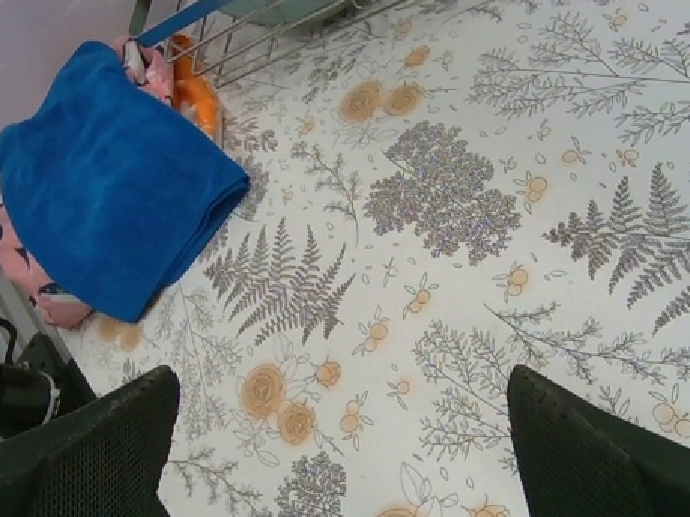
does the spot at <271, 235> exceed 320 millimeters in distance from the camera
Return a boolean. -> true
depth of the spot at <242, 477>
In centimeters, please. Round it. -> 39
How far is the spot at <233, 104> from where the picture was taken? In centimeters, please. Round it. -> 58
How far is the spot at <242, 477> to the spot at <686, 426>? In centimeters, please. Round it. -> 27
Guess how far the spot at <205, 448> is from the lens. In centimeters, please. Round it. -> 42
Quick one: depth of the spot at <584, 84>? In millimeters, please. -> 368
